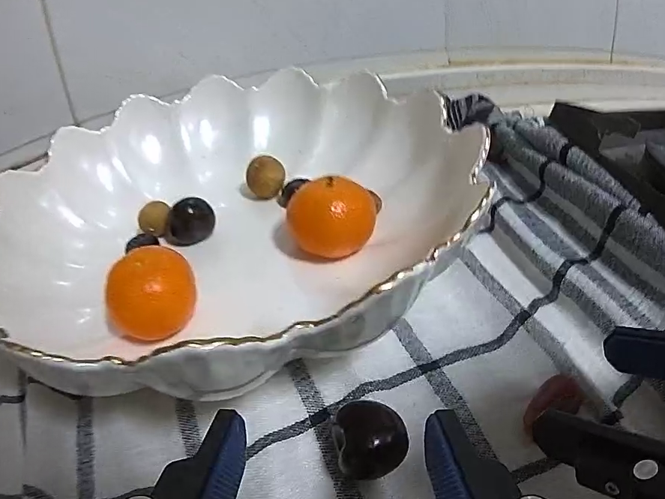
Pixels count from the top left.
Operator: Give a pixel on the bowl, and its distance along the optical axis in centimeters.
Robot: (55, 183), 25.6 cm
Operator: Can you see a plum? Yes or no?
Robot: yes
